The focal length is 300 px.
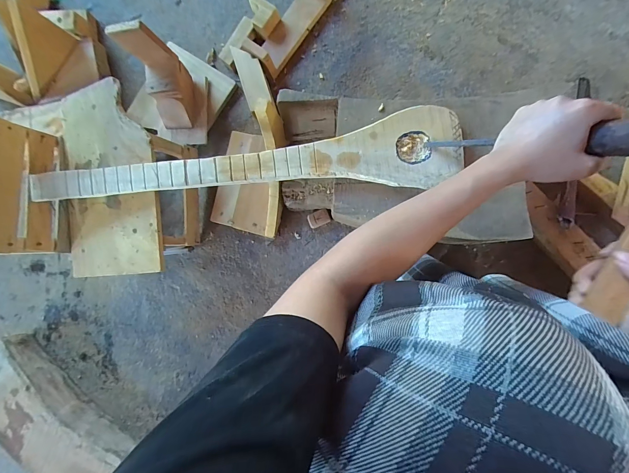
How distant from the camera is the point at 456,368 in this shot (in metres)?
0.157

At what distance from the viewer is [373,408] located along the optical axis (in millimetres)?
180

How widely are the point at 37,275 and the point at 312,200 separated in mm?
729

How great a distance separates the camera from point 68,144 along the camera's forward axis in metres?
0.553

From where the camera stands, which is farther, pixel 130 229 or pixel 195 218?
pixel 195 218

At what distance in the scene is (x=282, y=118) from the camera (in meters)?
0.528

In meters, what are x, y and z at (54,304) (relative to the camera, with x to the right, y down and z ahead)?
(-0.638, 0.165, 0.745)

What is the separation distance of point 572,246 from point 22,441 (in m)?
1.165

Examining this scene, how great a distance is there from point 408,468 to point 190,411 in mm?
116

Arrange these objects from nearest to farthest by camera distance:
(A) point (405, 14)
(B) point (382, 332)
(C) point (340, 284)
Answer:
1. (B) point (382, 332)
2. (C) point (340, 284)
3. (A) point (405, 14)

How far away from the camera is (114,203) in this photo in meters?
0.521

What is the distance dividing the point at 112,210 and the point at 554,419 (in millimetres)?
610

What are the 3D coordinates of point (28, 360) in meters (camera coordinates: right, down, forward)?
(-0.647, 0.279, 0.686)

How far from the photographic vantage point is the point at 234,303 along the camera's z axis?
66.5 cm

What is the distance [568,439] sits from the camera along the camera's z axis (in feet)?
0.411

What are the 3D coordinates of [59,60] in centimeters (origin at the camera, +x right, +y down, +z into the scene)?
(-58.8, -40.6, 70.1)

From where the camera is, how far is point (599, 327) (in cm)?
25.6

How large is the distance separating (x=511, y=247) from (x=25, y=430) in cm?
107.5

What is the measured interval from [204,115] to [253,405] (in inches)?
26.07

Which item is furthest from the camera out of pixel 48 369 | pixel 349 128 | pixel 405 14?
pixel 48 369

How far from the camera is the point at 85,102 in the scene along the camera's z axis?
21.10 inches

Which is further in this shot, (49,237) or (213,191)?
(213,191)
